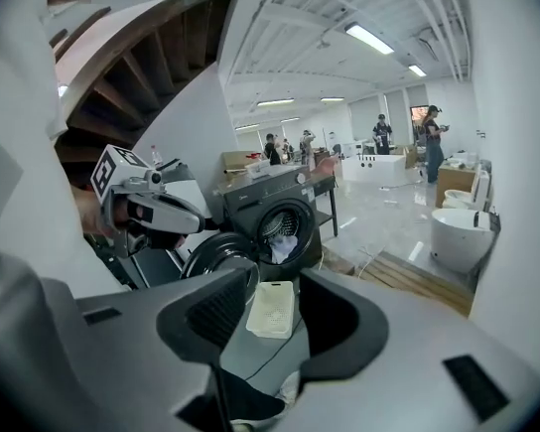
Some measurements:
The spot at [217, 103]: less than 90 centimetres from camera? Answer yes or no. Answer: no
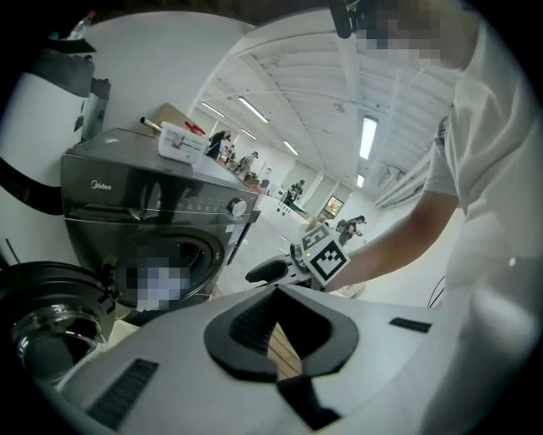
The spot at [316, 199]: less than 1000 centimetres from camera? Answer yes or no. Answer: yes
